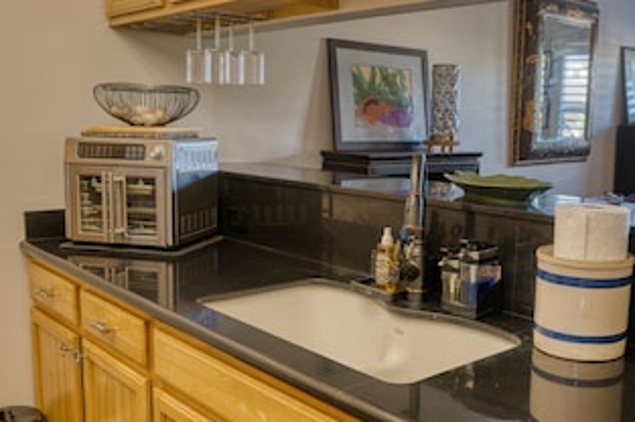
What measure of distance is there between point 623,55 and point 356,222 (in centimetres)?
448

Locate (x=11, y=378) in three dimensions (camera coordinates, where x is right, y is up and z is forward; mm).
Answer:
(-1127, -621, 2716)

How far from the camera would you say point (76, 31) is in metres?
2.67

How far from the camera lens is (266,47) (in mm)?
3026

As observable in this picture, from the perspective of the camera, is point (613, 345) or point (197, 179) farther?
point (197, 179)

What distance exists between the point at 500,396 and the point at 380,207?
95cm

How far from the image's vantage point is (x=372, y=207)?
2056 millimetres

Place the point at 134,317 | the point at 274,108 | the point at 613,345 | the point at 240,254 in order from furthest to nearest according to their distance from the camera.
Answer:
the point at 274,108
the point at 240,254
the point at 134,317
the point at 613,345

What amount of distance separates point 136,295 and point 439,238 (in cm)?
79

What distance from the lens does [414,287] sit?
5.68 ft

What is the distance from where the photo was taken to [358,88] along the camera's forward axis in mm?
3390

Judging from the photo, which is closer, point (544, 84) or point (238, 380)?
point (238, 380)

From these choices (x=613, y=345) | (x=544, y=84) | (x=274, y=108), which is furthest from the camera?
(x=544, y=84)

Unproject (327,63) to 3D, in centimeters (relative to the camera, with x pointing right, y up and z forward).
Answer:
(6, 69, 326)

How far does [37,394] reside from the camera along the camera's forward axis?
2.71 meters

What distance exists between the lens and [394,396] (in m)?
1.13

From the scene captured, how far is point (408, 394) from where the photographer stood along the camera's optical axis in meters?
1.14

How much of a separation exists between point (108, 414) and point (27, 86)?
124cm

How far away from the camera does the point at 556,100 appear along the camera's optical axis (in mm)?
4731

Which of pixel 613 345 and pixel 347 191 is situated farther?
pixel 347 191

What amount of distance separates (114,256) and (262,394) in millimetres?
1118

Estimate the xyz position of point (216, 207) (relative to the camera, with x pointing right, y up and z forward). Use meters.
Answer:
(-0.37, 0.01, 2.67)

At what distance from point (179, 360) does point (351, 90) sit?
6.55 feet
